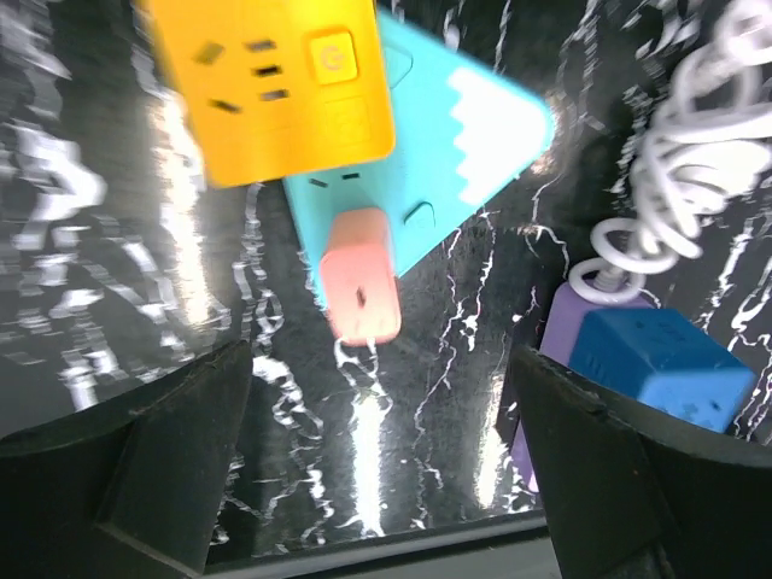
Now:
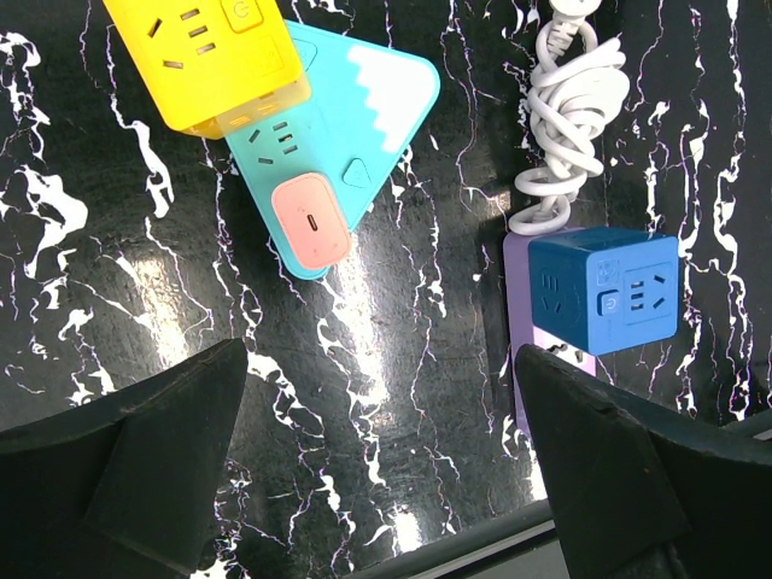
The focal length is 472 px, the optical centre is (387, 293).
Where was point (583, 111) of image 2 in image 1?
[701, 186]
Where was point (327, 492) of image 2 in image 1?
[312, 483]
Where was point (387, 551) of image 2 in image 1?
[357, 534]
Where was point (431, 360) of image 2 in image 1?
[445, 387]
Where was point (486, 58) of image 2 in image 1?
[608, 80]
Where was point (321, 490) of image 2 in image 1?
[307, 481]
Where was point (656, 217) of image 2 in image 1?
[726, 286]
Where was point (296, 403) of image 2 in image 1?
[298, 407]
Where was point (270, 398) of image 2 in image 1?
[272, 400]
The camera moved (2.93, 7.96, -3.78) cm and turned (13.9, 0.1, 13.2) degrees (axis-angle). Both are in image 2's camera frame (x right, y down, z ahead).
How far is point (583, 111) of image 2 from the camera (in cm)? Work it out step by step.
Same point in image 1: (701, 186)
Lens distortion: small
Without the rotation = (701, 186) rotated by (-13.9, -0.1, -13.2) degrees = (668, 236)
Disparity in y = 236 - 111 = 125 px
Pixels from centre = 236 - 293 = -57 px
Depth = (focal length * move down - pixels from centre * move ahead) / disparity = (472 * 7.96 - (-57) * (-3.78)) / 125 = (3757.12 - 215.46) / 125 = 3541.66 / 125 = 28.3 cm
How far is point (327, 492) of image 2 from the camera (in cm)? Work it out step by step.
Same point in image 1: (312, 483)
Lens distortion: small
Without the rotation = (312, 483) rotated by (-13.9, -0.1, -13.2) degrees = (367, 648)
Disparity in y = 648 - 492 = 156 px
Pixels from centre = 648 - 293 = 355 px
Depth = (focal length * move down - pixels from centre * move ahead) / disparity = (472 * 7.96 - 355 * (-3.78)) / 156 = (3757.12 - (-1341.9)) / 156 = 5099.02 / 156 = 32.7 cm
